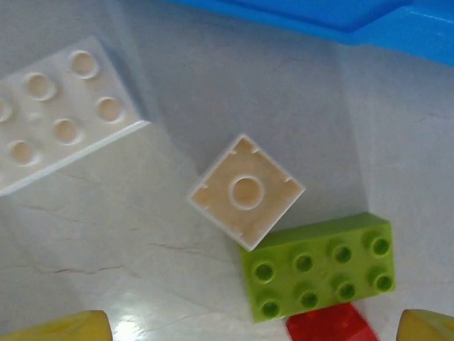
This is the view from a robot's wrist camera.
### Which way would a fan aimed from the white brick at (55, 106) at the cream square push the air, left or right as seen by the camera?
right

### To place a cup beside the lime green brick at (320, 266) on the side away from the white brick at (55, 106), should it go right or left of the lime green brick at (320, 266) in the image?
right

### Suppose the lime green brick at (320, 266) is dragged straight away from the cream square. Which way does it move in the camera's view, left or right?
right

